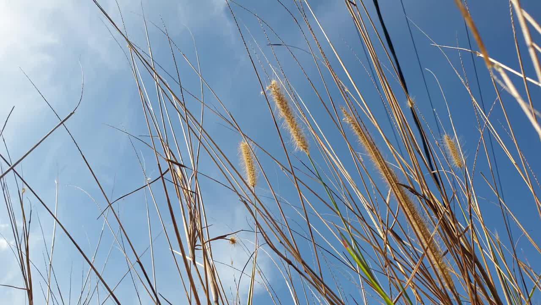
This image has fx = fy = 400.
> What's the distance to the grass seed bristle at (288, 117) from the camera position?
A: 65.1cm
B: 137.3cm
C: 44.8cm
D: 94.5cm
C
